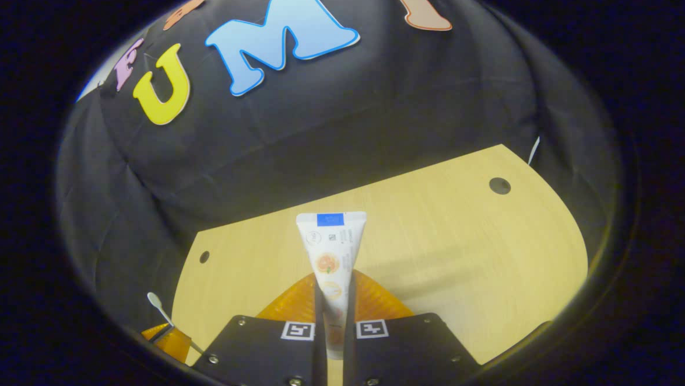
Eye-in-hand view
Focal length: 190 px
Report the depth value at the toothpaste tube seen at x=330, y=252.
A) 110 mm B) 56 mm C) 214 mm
A)
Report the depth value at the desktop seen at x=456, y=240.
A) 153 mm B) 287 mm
B)
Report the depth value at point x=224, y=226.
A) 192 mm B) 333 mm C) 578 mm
C)
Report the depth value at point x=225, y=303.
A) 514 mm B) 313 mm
B)
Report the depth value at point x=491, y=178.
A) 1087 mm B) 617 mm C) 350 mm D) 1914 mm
C)
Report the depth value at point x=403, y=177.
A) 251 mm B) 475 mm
B)
